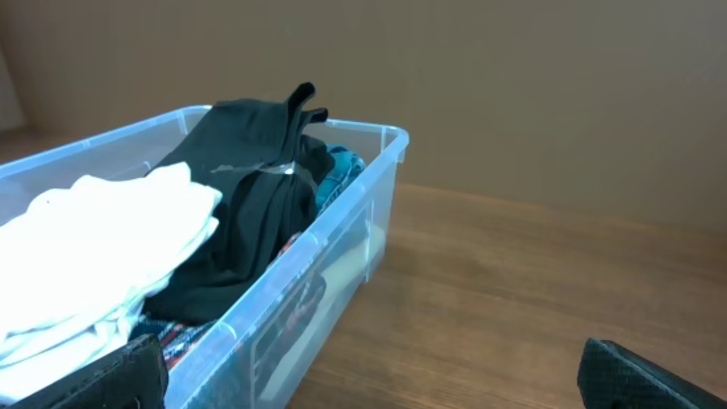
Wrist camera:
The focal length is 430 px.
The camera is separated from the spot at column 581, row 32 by 49.2 cm.
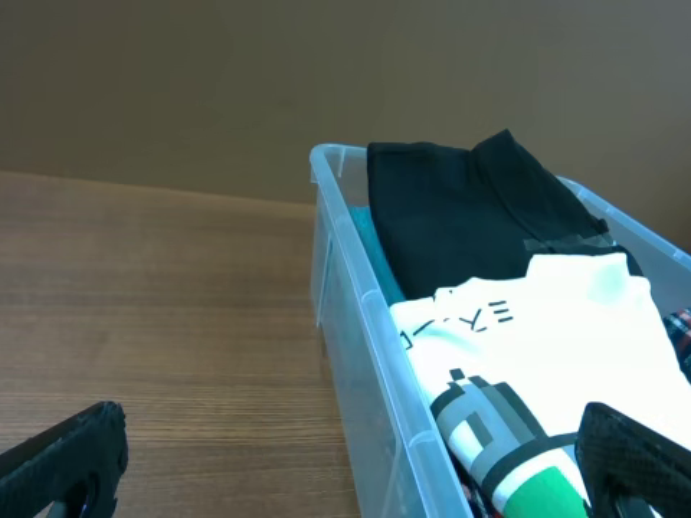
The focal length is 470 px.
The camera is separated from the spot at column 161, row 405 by 30.6 cm.
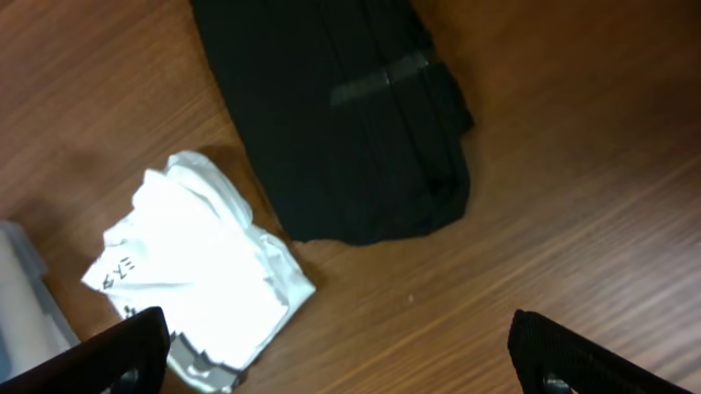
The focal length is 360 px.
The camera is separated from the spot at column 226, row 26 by 29.8 cm.
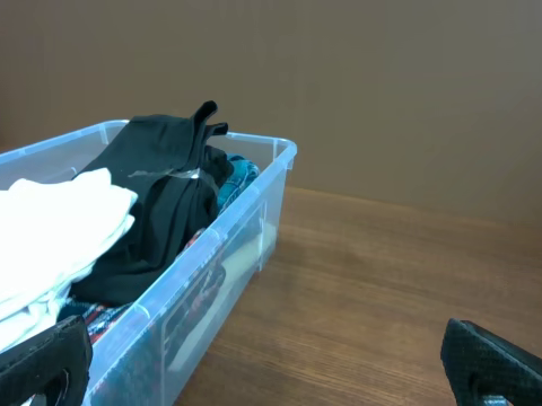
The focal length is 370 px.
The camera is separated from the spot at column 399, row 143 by 57.1 cm.
